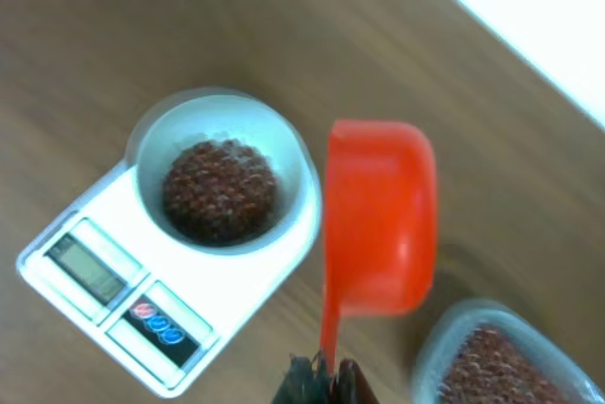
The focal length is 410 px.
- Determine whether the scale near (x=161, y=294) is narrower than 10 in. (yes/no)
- yes
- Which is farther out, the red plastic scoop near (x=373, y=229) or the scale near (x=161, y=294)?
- It would be the scale.
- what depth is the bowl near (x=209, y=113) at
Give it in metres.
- 0.307 m from the camera.
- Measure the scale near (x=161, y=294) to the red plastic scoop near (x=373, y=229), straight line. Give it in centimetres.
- 25.6 cm or so.
